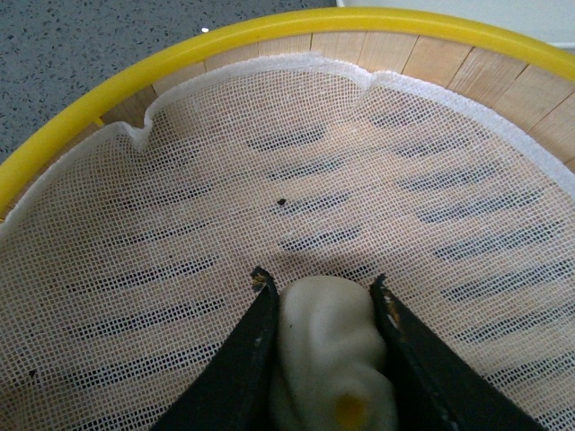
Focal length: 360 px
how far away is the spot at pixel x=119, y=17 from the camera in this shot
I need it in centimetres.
Estimated at 20.2 centimetres.

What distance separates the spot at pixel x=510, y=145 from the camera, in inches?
It's roughly 4.8 inches from the lens.

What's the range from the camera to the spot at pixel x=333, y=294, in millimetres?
82 millimetres or so.

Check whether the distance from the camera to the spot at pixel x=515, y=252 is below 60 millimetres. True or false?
false

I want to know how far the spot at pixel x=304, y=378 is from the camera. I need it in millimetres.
The depth is 72 millimetres.

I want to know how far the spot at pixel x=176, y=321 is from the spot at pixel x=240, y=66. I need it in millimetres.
They're about 83 millimetres apart.

